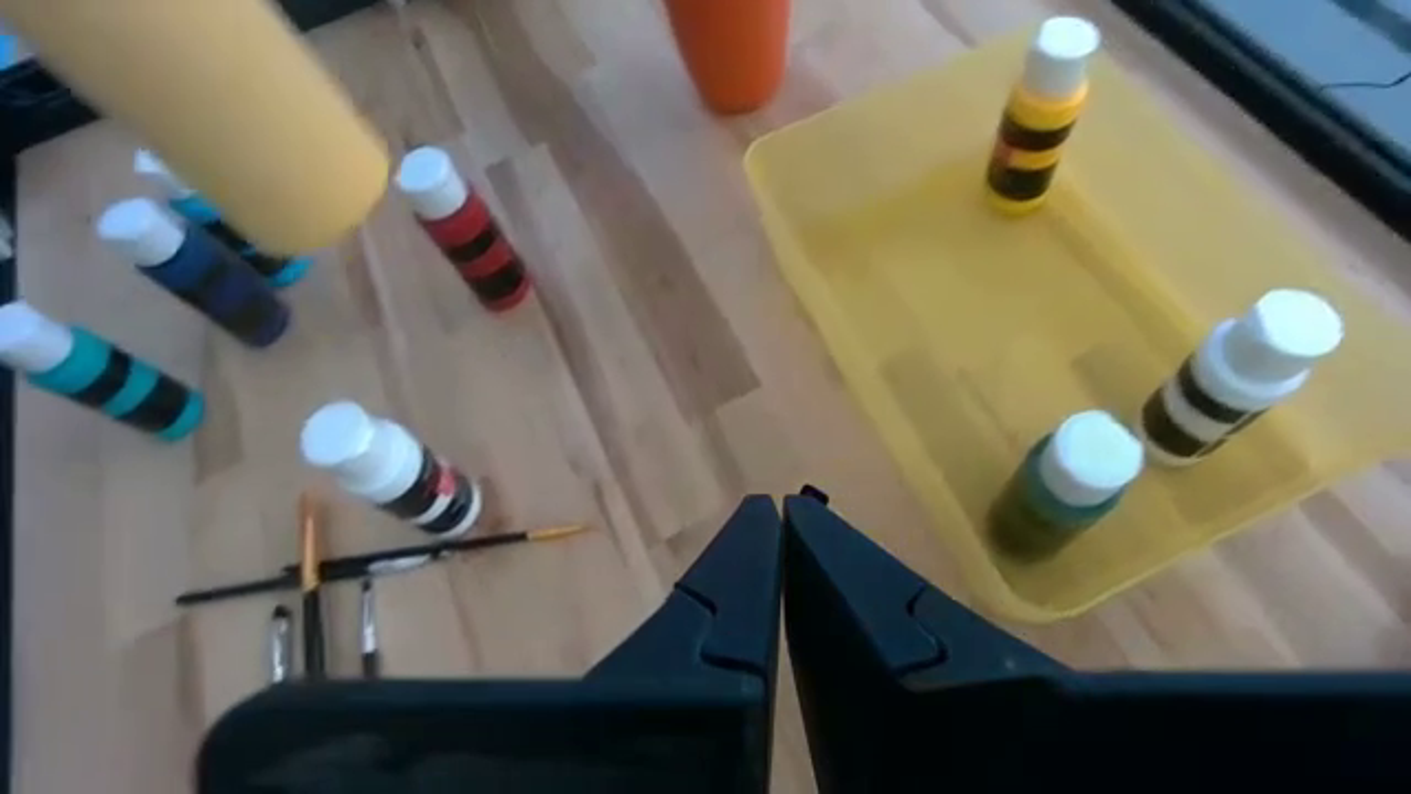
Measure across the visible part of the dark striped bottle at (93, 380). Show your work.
Physical span ~ 3.1 cm
Endpoints: (84, 401), (110, 343)
Span in the image = sqrt((110 - 84)**2 + (401 - 343)**2) = 64 px
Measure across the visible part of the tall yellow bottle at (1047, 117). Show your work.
Physical span ~ 3.3 cm
Endpoints: (1007, 101), (1073, 127)
Span in the image = sqrt((1073 - 1007)**2 + (127 - 101)**2) = 71 px
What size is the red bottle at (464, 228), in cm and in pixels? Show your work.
Physical span ~ 9.9 cm
Endpoints: (408, 156), (520, 301)
Span in the image = sqrt((520 - 408)**2 + (301 - 156)**2) = 183 px
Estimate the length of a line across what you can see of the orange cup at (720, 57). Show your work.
Physical span ~ 5.9 cm
Endpoints: (684, 57), (783, 57)
Span in the image = 783 - 684 = 99 px
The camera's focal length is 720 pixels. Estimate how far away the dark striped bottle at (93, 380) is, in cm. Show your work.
Depth = focal length * physical span / span in the image = 720 * 3.1 / 64 = 34.9 cm
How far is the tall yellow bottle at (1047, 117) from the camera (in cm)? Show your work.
Depth = focal length * physical span / span in the image = 720 * 3.3 / 71 = 33.5 cm
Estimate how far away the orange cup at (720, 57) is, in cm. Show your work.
Depth = focal length * physical span / span in the image = 720 * 5.9 / 99 = 42.9 cm
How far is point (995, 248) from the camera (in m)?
0.387
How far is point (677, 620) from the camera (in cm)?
6.5
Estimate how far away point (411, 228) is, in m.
0.452
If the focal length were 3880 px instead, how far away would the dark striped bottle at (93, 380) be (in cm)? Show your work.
Depth = focal length * physical span / span in the image = 3880 * 3.1 / 64 = 187.9 cm
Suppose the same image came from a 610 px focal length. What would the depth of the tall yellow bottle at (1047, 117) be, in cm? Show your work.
Depth = focal length * physical span / span in the image = 610 * 3.3 / 71 = 28.4 cm
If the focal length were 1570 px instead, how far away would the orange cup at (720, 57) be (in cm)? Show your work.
Depth = focal length * physical span / span in the image = 1570 * 5.9 / 99 = 93.6 cm
